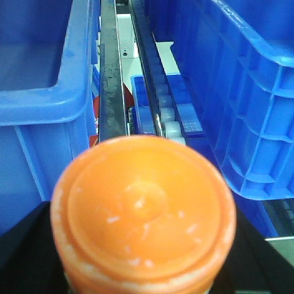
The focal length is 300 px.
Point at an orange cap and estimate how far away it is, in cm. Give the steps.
Position in the image: (143, 210)
Edge pixels: (51, 214), (235, 214)
Size in the image = 235 - 51 = 184 px
Physical size ≈ 4.8 cm
Depth = focal length * physical size / size in the image = 300 * 4.8 / 184 = 7.8 cm
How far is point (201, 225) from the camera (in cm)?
7.4
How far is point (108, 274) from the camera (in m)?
0.07
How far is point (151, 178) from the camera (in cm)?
8.2
